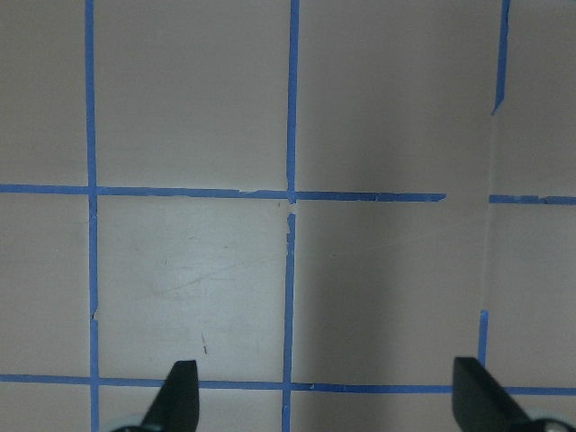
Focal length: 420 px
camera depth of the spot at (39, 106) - 48.8 centimeters
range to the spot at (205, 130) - 49.0 centimeters
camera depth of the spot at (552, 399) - 51.7 centimeters
